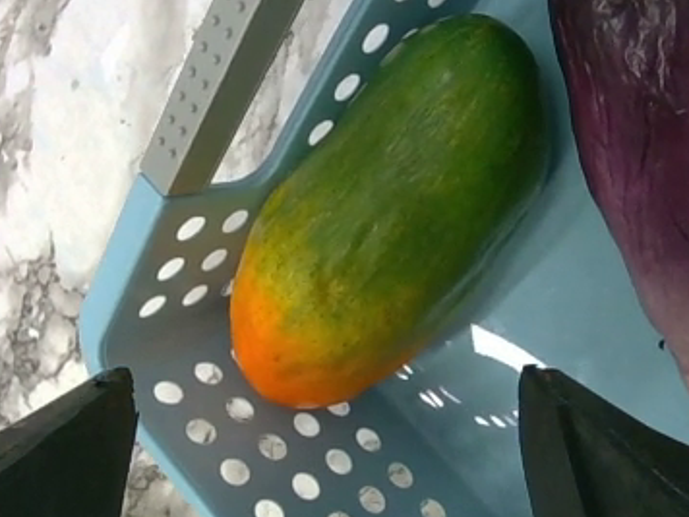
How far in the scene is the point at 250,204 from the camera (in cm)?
20.7

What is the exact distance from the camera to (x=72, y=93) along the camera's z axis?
1.055 feet

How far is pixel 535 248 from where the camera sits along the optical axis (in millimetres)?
214

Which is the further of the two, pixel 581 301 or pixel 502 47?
pixel 581 301

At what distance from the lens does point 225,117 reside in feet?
0.564

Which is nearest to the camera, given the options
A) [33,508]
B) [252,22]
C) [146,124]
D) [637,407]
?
[33,508]

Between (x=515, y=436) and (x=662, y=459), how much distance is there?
0.140 meters

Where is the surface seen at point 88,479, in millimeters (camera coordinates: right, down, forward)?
(-41, 36, 121)

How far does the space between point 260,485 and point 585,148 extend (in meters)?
0.120

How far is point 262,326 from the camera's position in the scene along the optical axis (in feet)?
0.636

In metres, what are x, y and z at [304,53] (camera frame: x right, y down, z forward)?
(-0.013, -0.066, 0.249)

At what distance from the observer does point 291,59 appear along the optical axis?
9.96 inches

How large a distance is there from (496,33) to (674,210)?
2.09 inches

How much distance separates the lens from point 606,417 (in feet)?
0.366

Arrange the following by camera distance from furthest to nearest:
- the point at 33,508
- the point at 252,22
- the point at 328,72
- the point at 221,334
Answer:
the point at 221,334
the point at 328,72
the point at 252,22
the point at 33,508

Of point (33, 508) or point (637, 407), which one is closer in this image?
point (33, 508)

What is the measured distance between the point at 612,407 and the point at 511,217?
0.075 metres

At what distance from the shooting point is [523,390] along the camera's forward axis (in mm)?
146

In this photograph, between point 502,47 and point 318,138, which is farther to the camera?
point 318,138

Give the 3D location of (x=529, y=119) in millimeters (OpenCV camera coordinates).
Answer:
(41, -31, 169)

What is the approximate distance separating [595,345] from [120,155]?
0.202m

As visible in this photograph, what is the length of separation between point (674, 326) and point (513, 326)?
6.1 cm

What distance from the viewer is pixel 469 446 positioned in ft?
0.788
